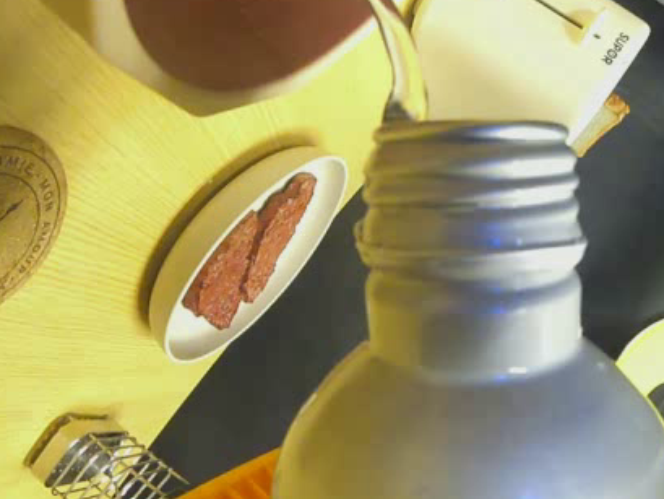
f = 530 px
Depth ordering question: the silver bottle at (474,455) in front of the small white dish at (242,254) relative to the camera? Yes.
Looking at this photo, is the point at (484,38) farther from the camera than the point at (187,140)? Yes.
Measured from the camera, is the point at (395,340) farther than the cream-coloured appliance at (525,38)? No.
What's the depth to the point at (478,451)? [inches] 3
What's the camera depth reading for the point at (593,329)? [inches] 26
